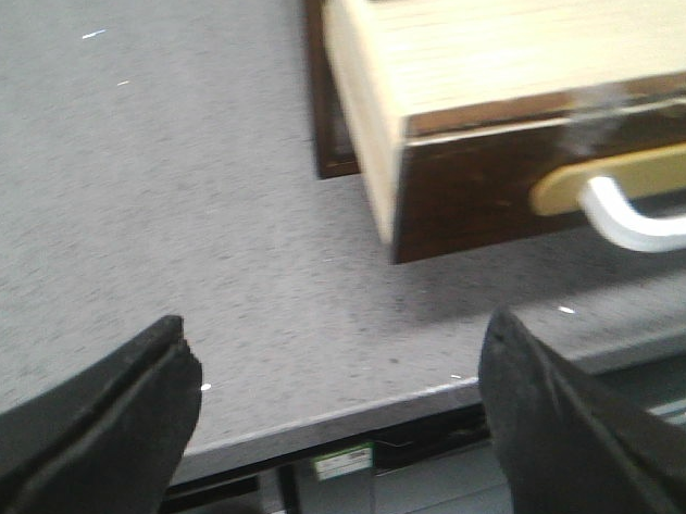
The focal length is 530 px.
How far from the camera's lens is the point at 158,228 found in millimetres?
393

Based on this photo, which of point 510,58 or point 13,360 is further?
point 13,360

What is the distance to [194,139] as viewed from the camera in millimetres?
449

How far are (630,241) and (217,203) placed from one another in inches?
11.39

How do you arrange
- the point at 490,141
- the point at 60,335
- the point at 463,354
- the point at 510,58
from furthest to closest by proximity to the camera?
1. the point at 60,335
2. the point at 463,354
3. the point at 510,58
4. the point at 490,141

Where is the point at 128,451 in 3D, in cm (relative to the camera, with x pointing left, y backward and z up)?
(3.3, -8.4, -3.0)

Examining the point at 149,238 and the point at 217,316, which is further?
the point at 149,238

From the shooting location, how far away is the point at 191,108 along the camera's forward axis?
475 mm

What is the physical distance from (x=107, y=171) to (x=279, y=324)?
0.209 m

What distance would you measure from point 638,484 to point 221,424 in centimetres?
27.1

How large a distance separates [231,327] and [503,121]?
0.739ft

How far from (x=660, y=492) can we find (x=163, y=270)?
1.139 feet

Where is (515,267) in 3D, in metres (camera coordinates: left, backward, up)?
(-0.115, -0.357, -0.007)

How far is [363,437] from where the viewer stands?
0.350 m

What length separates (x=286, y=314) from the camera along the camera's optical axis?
346mm

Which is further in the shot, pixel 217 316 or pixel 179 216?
pixel 179 216

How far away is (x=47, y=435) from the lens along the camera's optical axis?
69mm

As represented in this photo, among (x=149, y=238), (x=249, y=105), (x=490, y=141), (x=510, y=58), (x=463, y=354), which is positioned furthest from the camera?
(x=249, y=105)

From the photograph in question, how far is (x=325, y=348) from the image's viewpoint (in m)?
0.331

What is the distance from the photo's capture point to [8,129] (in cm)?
47.2

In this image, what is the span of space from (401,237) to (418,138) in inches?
2.15

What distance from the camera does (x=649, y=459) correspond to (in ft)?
0.220

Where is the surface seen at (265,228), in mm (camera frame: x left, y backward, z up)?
(56, -388, 21)
